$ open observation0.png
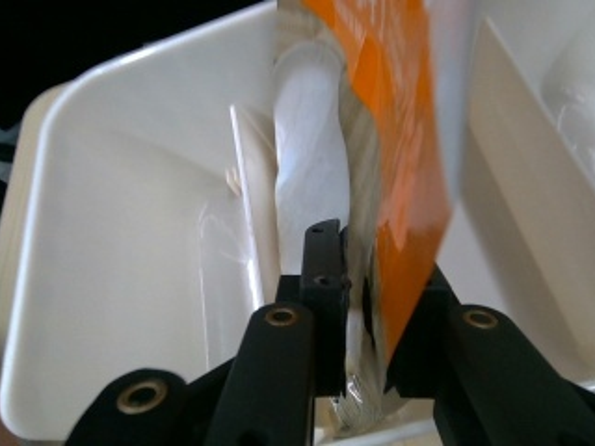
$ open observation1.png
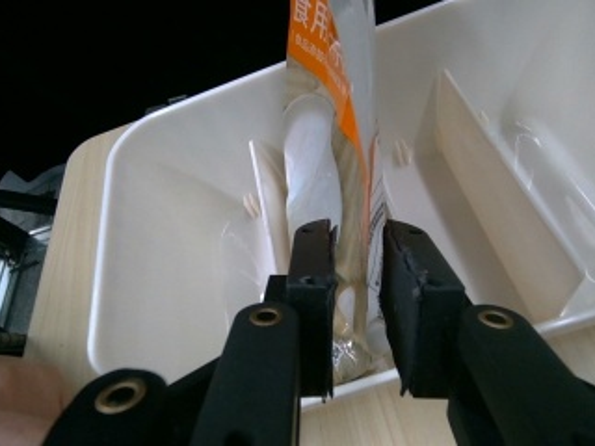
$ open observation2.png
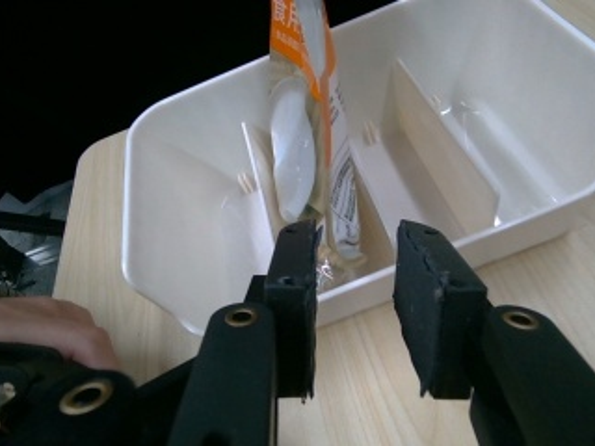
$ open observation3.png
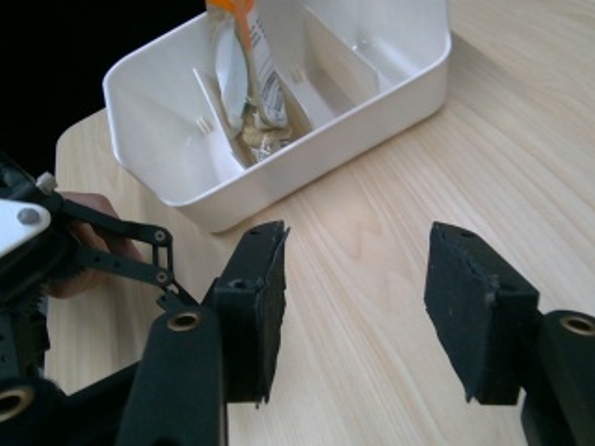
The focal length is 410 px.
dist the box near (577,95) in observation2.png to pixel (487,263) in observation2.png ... 95 mm
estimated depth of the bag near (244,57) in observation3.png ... 275 mm
